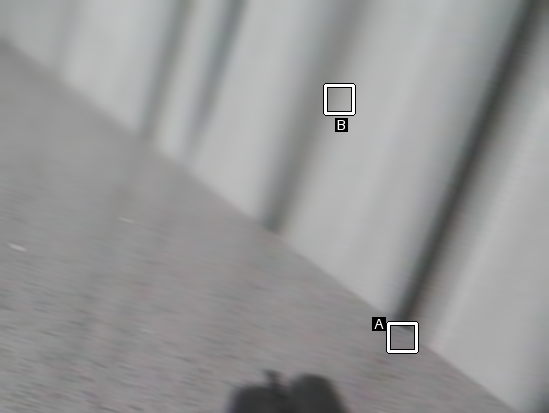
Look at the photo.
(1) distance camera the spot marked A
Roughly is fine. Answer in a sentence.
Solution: It's 71 centimeters away.
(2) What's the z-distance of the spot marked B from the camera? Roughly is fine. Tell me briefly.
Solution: Approximately 81 centimeters.
